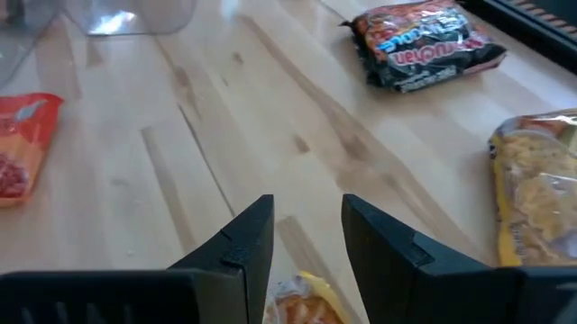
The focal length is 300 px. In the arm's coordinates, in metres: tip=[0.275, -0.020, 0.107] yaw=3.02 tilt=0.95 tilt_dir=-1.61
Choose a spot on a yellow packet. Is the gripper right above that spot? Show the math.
Yellow packet: pixel (534, 139)
Going straight down, the gripper lands at: (320, 280)
Error right in the picture ≈ 0.159 m
Error up in the picture ≈ 0.086 m
Picture right, in the arm's axes = (cos(yaw), sin(yaw)) = (cos(3.02), sin(3.02)) = (-0.993, 0.121)
Picture up, in the arm's axes = (-sin(yaw), cos(yaw)) = (-0.121, -0.993)
Move = error right × picture right + error up × picture up = 0.159 × (-0.993, 0.121) + 0.086 × (-0.121, -0.993) = (-0.168, -0.066) m
Goal = tip + move = (0.275, -0.020) + (-0.168, -0.066) = (0.107, -0.086) m
Distance to move = √((-0.168)² + (-0.066)²) = 0.180 m
Lined up (within 0.02 m)? 0.180 ≥ 0.02, so no
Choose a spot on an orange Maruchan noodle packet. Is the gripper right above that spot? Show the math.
Orange Maruchan noodle packet: pixel (29, 111)
Going straight down, the gripper lands at: (320, 280)
Error right in the picture ≈ -0.265 m
Error up in the picture ≈ 0.147 m
Picture right, in the arm's axes = (cos(yaw), sin(yaw)) = (cos(3.02), sin(3.02)) = (-0.993, 0.121)
Picture up, in the arm's axes = (-sin(yaw), cos(yaw)) = (-0.121, -0.993)
Move = error right × picture right + error up × picture up = -0.265 × (-0.993, 0.121) + 0.147 × (-0.121, -0.993) = (0.245, -0.178) m
Goal = tip + move = (0.275, -0.020) + (0.245, -0.178) = (0.520, -0.198) m
Distance to move = √(0.245² + (-0.178)²) = 0.303 m
Lined up (within 0.02 m)? 0.303 ≥ 0.02, so no
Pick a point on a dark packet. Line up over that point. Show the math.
Dark packet: pixel (421, 45)
Going straight down, the gripper lands at: (320, 280)
Error right in the picture ≈ 0.107 m
Error up in the picture ≈ 0.203 m
Picture right, in the arm's axes = (cos(yaw), sin(yaw)) = (cos(3.02), sin(3.02)) = (-0.993, 0.121)
Picture up, in the arm's axes = (-sin(yaw), cos(yaw)) = (-0.121, -0.993)
Move = error right × picture right + error up × picture up = 0.107 × (-0.993, 0.121) + 0.203 × (-0.121, -0.993) = (-0.131, -0.189) m
Goal = tip + move = (0.275, -0.020) + (-0.131, -0.189) = (0.144, -0.209) m
Distance to move = √((-0.131)² + (-0.189)²) = 0.230 m
Lined up already (within 0.02 m)? 0.230 ≥ 0.02, so no
